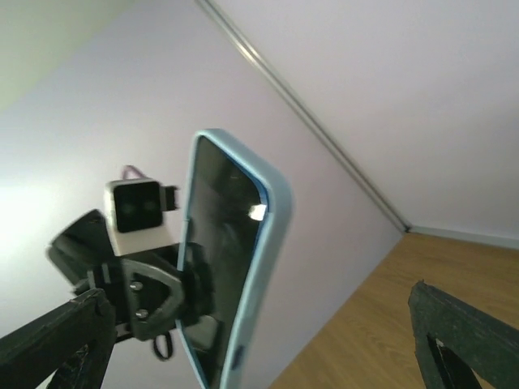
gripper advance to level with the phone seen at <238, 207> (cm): 5
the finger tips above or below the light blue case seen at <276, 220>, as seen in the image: below
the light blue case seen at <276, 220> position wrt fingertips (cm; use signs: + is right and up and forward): 1, 1, 3
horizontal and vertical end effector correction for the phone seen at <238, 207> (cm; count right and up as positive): -1, 1
